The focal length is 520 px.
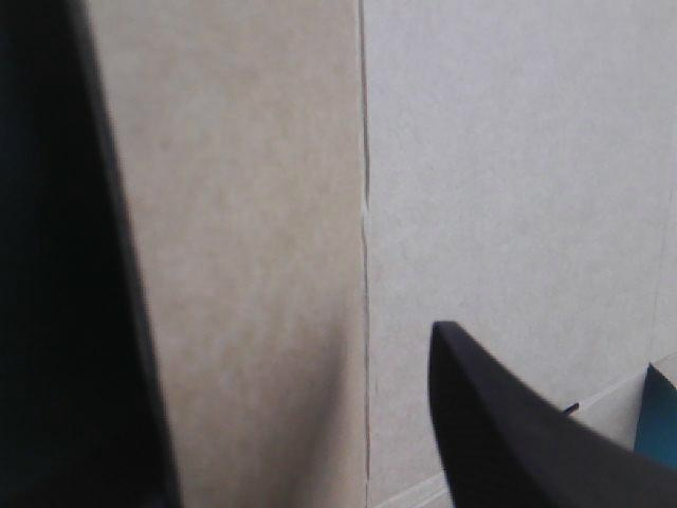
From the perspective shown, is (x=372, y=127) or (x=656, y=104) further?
(x=656, y=104)

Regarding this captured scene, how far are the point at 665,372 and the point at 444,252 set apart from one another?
19.1cm

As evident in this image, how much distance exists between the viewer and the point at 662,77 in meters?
0.226

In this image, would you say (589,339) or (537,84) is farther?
(589,339)

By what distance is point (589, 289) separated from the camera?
231mm

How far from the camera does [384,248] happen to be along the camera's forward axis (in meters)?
0.161

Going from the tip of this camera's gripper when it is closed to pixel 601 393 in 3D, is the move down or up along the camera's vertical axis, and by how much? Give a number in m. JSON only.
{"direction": "down", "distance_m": 0.049}

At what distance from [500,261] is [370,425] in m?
0.075

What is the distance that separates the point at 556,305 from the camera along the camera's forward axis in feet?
0.722

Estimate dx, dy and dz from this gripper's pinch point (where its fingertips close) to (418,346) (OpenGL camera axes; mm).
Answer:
(27, -9, -59)

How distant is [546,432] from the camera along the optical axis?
7.3 centimetres

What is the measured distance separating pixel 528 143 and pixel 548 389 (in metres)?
0.113

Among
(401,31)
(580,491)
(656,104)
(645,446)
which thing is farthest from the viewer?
(645,446)

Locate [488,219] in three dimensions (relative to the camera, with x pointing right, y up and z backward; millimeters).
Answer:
(54, 3, -185)

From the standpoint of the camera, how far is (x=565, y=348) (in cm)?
23.0

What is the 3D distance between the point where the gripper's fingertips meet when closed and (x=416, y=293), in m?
0.060

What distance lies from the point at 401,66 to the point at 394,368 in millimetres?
97

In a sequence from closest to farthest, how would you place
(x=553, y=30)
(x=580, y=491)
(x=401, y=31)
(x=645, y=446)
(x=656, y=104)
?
(x=580, y=491) < (x=401, y=31) < (x=553, y=30) < (x=656, y=104) < (x=645, y=446)

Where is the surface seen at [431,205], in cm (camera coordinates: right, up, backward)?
(3.1, 0.7, -16.8)

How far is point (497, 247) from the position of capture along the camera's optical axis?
191 millimetres

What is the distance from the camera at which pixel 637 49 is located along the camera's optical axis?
212mm

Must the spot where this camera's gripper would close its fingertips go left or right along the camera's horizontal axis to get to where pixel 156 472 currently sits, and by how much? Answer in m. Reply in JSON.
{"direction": "left", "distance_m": 0.024}

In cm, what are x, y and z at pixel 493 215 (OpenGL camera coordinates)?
(5.6, 0.4, -18.6)

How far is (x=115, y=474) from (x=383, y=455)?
131mm

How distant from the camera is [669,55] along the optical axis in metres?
0.226

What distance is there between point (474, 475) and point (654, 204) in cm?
20.7

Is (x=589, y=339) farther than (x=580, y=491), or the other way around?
(x=589, y=339)
